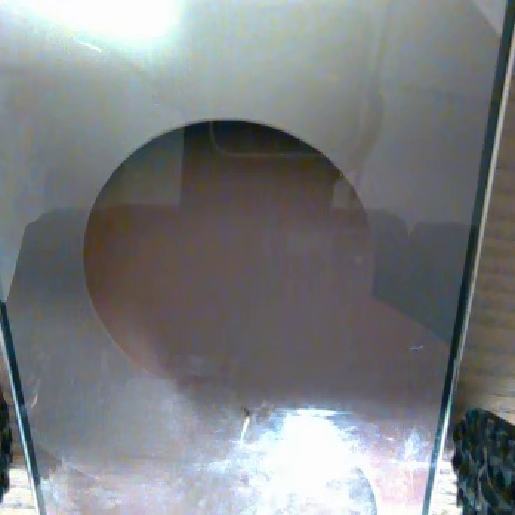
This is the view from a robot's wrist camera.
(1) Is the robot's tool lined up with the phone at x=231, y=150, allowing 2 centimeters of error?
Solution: No
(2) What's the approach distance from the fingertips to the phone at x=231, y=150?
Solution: 0.6 centimeters
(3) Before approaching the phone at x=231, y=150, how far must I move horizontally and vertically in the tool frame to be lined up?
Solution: Left 0.1 centimeters, up 5.5 centimeters
